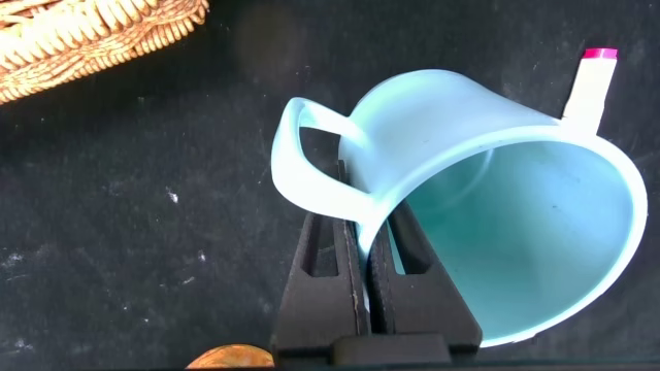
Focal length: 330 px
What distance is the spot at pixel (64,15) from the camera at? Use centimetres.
About 8.2 centimetres.
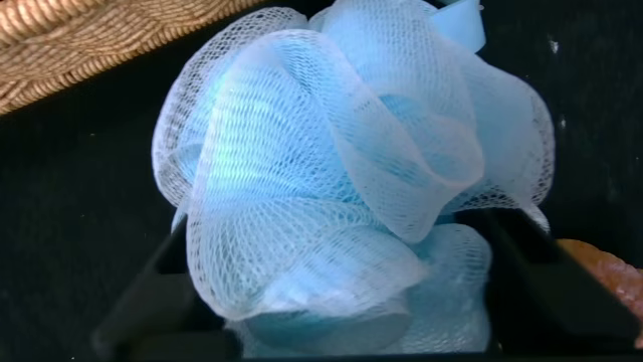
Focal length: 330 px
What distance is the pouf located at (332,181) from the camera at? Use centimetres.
About 7.6 centimetres.
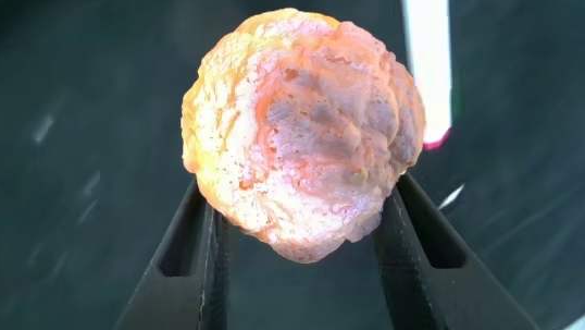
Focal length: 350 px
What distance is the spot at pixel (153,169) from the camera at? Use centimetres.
About 19.0 centimetres.
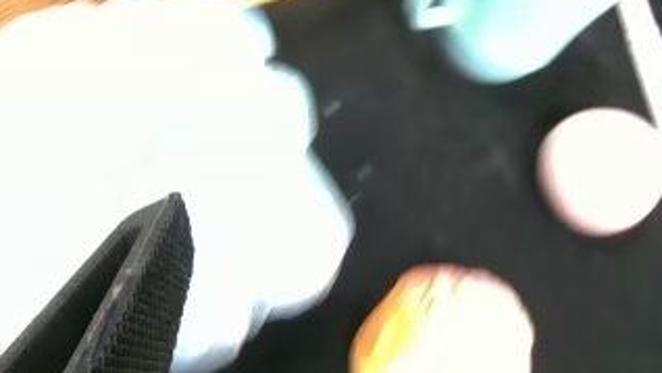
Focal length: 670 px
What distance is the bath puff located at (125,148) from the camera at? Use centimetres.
About 20.0 centimetres.
